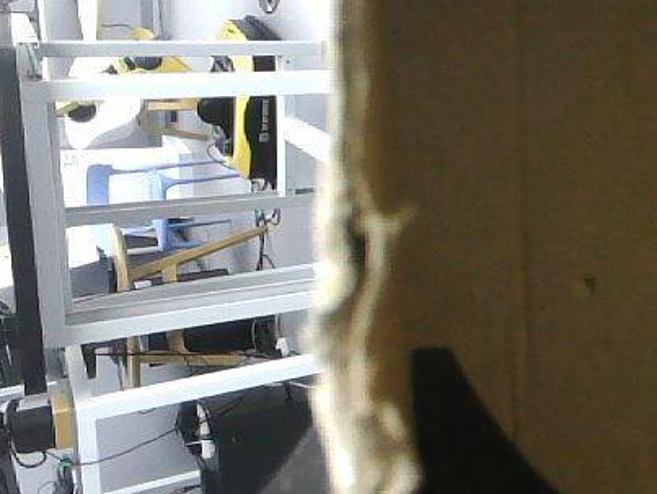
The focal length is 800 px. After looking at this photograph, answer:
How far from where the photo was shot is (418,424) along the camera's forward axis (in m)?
0.097

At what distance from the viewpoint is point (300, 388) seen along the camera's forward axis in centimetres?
245.8

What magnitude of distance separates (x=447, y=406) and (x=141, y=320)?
2.099 metres

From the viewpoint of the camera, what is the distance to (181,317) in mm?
2165

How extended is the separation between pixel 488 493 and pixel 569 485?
6.4 cm

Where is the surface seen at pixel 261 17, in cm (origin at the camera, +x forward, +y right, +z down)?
(373.9, -31.1, -107.4)

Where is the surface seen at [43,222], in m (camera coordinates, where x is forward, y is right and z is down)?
(1.854, -0.628, -0.057)

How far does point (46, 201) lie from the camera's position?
1.853 metres

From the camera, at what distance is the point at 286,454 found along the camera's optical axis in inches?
96.72

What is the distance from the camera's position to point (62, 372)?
233.7cm

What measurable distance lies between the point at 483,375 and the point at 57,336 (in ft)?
6.635

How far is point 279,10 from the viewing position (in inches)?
140.13

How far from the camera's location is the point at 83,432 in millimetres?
2198

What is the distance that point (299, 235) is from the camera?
358.6 centimetres

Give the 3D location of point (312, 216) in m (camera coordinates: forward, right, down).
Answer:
(3.418, -0.068, -0.132)
